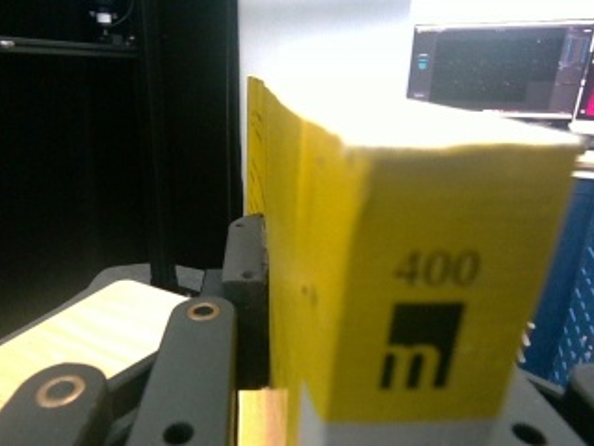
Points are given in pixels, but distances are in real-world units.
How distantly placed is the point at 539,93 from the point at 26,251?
194.9 cm

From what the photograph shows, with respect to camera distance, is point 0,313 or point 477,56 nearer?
point 0,313

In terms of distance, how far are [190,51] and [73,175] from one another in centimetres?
62.7

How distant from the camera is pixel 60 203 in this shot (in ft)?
4.503

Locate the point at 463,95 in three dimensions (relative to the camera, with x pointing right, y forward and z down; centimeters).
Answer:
(66.7, 169.2, -51.5)

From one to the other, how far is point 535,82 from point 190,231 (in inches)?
57.81

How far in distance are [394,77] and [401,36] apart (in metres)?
0.158

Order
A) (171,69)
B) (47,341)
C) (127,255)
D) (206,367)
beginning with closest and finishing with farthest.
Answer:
(206,367) → (47,341) → (171,69) → (127,255)

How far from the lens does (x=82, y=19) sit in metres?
1.345

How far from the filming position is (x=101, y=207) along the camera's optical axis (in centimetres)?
156.3

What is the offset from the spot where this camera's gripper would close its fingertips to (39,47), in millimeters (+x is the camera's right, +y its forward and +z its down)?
(-740, 980, -513)

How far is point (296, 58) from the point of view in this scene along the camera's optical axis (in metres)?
1.838

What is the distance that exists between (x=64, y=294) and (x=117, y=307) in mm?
1022

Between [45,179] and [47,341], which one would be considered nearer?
[47,341]

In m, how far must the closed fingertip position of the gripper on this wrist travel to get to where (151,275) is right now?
1.769

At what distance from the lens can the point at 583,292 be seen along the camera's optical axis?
325mm

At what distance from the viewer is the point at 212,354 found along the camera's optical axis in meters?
0.063

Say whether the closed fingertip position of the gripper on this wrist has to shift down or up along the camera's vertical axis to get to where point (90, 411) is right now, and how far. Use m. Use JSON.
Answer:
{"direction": "down", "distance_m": 0.019}

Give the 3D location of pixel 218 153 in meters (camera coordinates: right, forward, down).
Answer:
(-0.303, 1.518, -0.265)

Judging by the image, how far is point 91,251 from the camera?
155.5cm

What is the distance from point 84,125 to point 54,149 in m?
0.158

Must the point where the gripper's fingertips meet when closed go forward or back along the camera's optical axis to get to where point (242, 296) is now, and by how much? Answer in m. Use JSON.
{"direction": "back", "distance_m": 0.029}

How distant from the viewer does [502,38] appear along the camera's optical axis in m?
1.598

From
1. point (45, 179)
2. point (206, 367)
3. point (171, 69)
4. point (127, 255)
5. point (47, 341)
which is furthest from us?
point (127, 255)

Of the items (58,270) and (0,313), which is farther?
(58,270)

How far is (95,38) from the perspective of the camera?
4.524 feet

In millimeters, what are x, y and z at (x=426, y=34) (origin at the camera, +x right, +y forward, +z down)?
(515, 1672, -761)
